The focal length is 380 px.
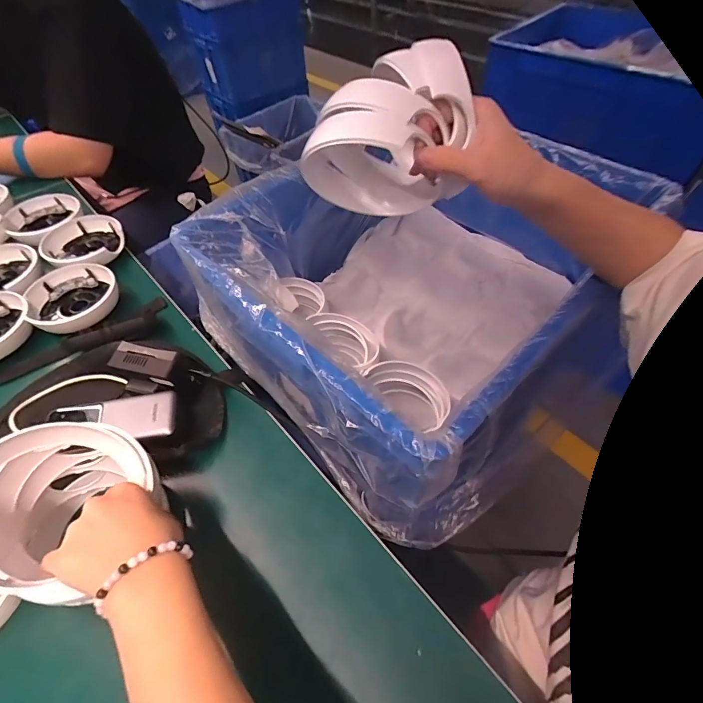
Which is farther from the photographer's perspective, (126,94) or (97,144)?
(126,94)

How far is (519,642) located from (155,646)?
0.41 meters

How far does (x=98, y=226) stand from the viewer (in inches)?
25.07

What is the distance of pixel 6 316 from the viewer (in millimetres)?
523

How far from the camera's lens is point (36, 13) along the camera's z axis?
2.523 feet

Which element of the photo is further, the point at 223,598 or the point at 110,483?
the point at 110,483

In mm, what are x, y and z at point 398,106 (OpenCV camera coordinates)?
(33, -176, 271)

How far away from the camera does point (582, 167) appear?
0.57m

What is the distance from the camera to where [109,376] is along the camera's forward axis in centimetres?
45.5

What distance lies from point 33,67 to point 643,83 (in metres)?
1.35

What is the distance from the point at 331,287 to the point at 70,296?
1.254ft

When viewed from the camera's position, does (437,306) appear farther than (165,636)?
Yes

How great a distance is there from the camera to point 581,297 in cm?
37.7

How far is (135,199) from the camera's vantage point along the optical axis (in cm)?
101.4

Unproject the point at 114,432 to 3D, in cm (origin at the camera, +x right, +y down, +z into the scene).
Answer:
(-20.0, 6.9, 32.1)

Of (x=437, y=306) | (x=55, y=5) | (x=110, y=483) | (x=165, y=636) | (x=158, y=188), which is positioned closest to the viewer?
(x=165, y=636)

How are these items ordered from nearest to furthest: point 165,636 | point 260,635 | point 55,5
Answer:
point 165,636, point 260,635, point 55,5

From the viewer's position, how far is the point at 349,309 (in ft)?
2.12

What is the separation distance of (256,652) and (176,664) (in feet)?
0.41

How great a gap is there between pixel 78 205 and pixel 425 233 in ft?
2.06

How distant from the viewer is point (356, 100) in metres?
0.27

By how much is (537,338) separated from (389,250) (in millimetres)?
398

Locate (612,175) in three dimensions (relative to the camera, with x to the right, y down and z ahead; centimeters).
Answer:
(37.9, -25.4, 54.9)
